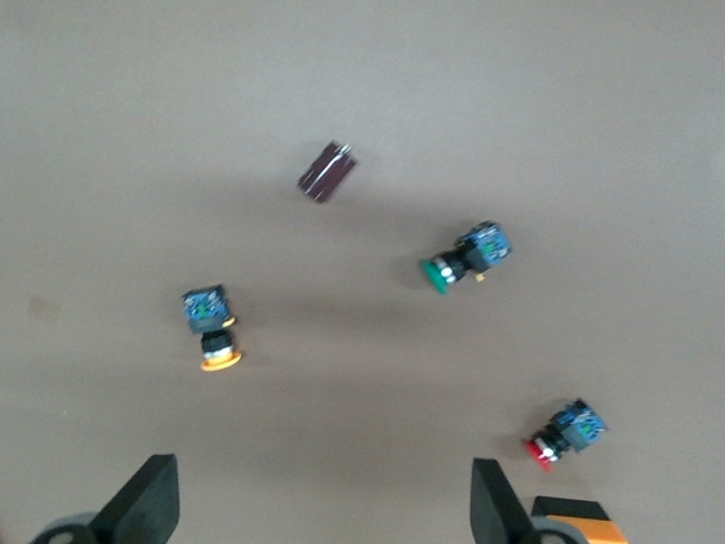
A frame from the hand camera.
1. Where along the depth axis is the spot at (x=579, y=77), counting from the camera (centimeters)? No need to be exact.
Close to 45 cm.
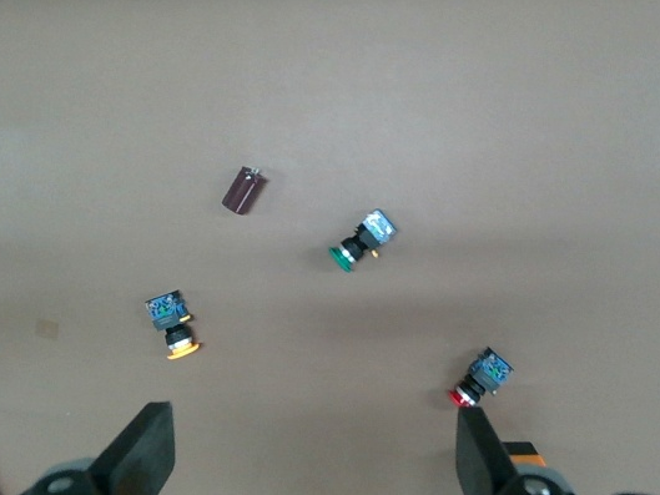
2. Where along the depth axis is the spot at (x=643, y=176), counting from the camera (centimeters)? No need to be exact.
Close to 54 cm.
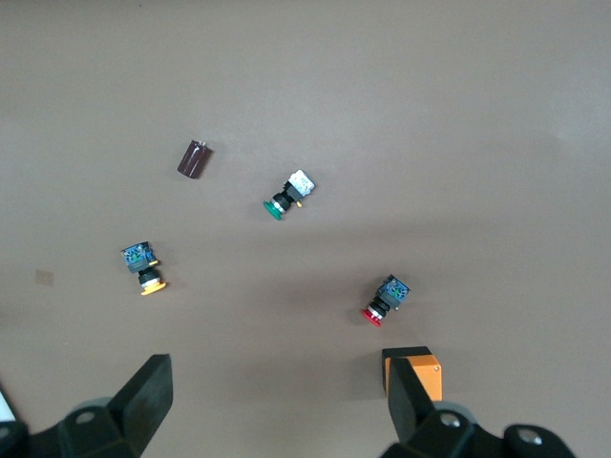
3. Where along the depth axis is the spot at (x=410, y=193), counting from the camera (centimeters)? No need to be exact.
Close to 57 cm.
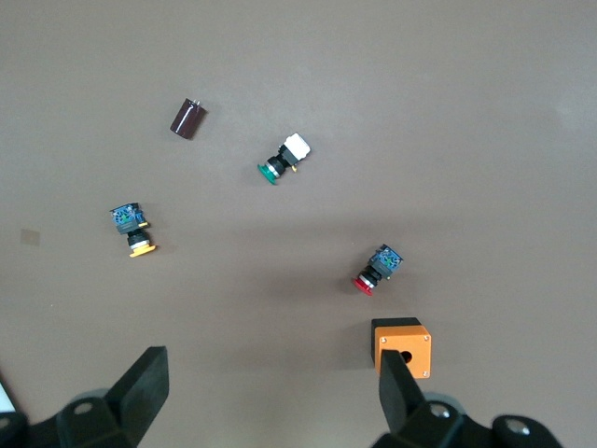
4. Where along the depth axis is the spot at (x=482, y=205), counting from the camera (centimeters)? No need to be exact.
Close to 56 cm.
